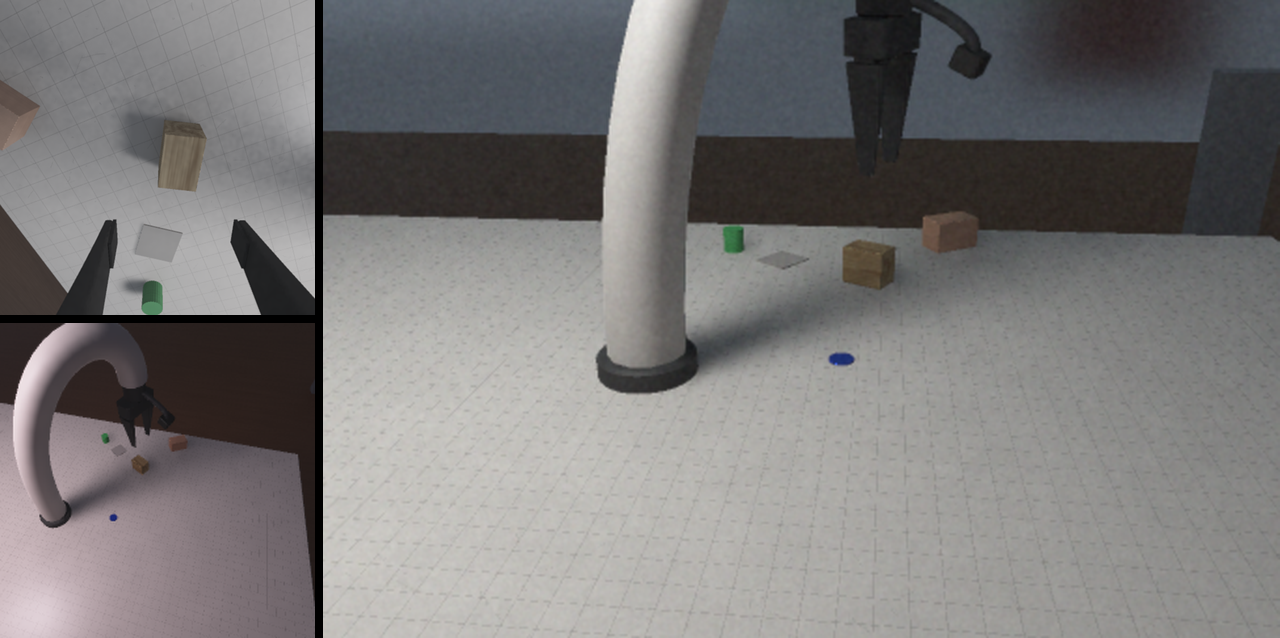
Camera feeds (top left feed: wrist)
Tell me the distance from the camera to the tile seen at column 158, row 243. In inches, please. Answer in JSON.
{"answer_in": 11.8}

Tell me the distance from the camera to the block seen at column 181, row 155. In inches, please. Answer in JSON.
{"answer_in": 8.2}

Tell me the distance from the camera to pixel column 202, row 106. In inches, please. Answer in JSON.
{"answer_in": 9.2}

Tell me the distance from the camera to the cap seen at column 152, row 298. In inches, please. Answer in JSON.
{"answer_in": 12.0}

Tell me the distance from the camera to pixel column 86, row 174. In inches, please. Answer in JSON.
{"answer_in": 10.5}

Tell me the distance from the camera to pixel column 289, row 133. In inches, please. Answer in JSON.
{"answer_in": 9.6}

camera to pixel column 107, row 33 distance pls
In inches, please. Answer in JSON.
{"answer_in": 8.3}

